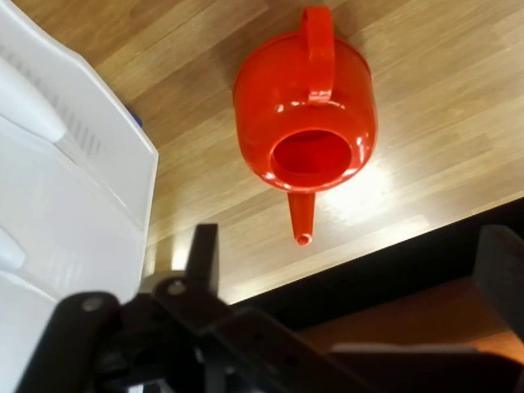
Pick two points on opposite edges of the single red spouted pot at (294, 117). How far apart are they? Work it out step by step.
Physical span ≈ 10.9 cm
Edge pixels: (247, 163), (372, 84)
Apparent span = √((372 − 247)² + (163 − 84)²) = 148 px
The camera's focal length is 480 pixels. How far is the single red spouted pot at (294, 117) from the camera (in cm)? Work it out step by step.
Depth = focal length × physical span ÷ apparent span = 480 × 10.9 ÷ 148 = 35.4 cm
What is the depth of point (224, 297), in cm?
68.8
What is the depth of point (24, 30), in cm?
27.5
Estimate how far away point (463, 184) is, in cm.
51.2
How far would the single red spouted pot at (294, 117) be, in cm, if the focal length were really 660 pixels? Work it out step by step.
Depth = focal length × physical span ÷ apparent span = 660 × 10.9 ÷ 148 = 48.6 cm
